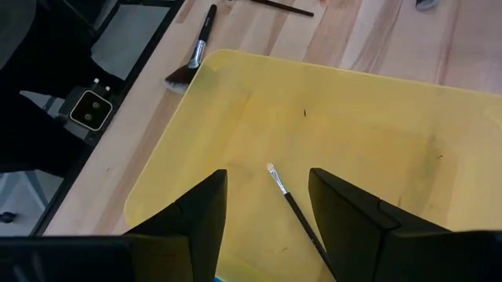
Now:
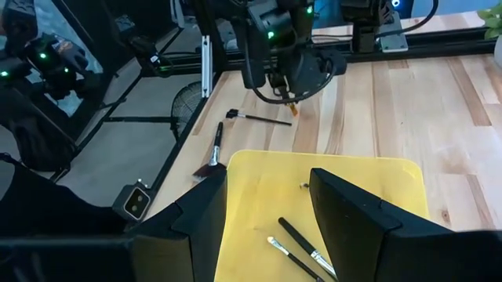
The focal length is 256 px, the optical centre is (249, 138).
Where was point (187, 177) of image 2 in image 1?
[160, 81]
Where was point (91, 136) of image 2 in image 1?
[107, 22]
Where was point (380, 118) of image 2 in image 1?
[464, 12]
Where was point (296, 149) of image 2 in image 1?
[310, 54]
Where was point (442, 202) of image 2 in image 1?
out of view
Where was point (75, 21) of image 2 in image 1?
out of view
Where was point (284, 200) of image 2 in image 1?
[279, 129]
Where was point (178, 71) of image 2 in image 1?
out of view
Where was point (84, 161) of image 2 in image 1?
[101, 50]
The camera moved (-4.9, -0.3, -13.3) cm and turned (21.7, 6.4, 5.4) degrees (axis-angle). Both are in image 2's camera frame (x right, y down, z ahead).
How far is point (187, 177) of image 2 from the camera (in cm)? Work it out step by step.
Same point in image 1: (160, 81)
Lens distortion: small
Corrected for the turn = (160, 81) rotated by (-21.7, -6.4, -5.4) degrees = (126, 189)
Shift in x = 126 - 187 = -61 px
Pixels from centre = 126 - 249 = -123 px
Depth = (focal length * move right - pixels from centre * move ahead) / shift = (256 * (-4.9) - (-123) * (-13.3)) / (-61) = (-1254.4 - 1635.9) / (-61) = -2890.3 / (-61) = 47.4 cm
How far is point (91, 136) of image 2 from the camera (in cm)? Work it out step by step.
Same point in image 1: (107, 22)
Lens distortion: small
Corrected for the turn = (107, 22) rotated by (-21.7, -6.4, -5.4) degrees = (75, 136)
Shift in x = 75 - 91 = -16 px
Pixels from centre = 75 - 249 = -174 px
Depth = (focal length * move right - pixels from centre * move ahead) / shift = (256 * (-4.9) - (-174) * (-13.3)) / (-16) = (-1254.4 - 2314.2) / (-16) = -3568.6 / (-16) = 223.0 cm
